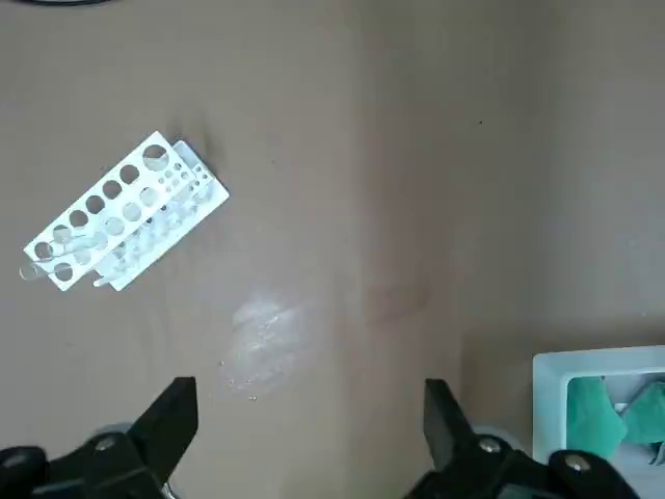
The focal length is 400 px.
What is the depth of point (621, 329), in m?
0.616
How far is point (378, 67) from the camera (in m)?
0.547
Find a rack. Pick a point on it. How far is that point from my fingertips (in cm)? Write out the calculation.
Where the fingertips would meet: pixel (312, 386), depth ≈ 15.6 cm
Rack: pixel (125, 222), depth ≈ 48.2 cm
Forward = object depth − fingertip depth = 48.2 − 15.6 = 32.6 cm
Right of the fingertips ≈ -24.3 cm
Down from the fingertips ≈ -8.9 cm
Straight-line distance = √(forward² + right² + down²) = √(32.6² + (-24.3)² + (-8.9)²) = 41.6 cm
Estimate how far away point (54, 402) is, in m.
0.622
